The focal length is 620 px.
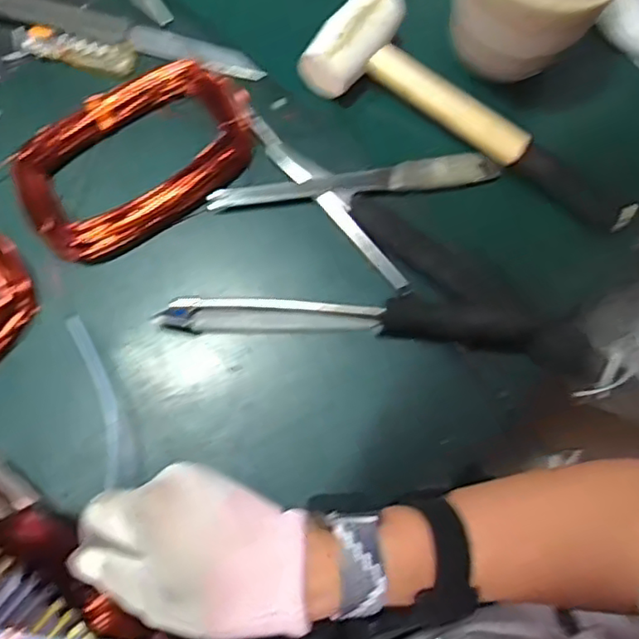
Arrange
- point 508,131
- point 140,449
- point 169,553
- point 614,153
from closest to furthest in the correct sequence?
point 169,553, point 140,449, point 508,131, point 614,153

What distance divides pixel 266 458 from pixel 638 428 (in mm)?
608

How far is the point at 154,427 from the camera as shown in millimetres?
425

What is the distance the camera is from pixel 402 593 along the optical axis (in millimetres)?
325

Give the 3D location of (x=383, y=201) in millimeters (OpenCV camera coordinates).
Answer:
(47, -87, 462)

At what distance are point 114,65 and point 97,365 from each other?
0.822 ft

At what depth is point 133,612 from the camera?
30.7 centimetres

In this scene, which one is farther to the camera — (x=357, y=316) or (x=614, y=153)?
(x=614, y=153)

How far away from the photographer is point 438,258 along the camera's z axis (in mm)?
461

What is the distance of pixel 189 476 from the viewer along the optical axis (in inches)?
12.54

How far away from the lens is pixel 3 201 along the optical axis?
45.6 cm

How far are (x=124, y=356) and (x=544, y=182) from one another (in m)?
0.333

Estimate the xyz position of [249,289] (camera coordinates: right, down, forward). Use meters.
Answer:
(-0.053, -0.022, 0.459)

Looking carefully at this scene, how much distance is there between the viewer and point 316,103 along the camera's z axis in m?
0.489

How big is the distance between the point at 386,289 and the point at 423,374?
6.7cm

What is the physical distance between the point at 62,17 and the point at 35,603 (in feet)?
1.444

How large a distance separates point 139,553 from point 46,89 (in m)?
0.394

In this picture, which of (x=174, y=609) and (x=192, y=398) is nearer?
(x=174, y=609)

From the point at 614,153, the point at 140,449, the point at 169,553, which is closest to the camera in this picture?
the point at 169,553

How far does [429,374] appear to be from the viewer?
438 millimetres

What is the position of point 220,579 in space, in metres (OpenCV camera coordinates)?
(-0.047, 0.123, 0.293)

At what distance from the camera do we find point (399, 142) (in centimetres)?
48.9

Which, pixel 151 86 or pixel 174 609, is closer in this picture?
pixel 174 609
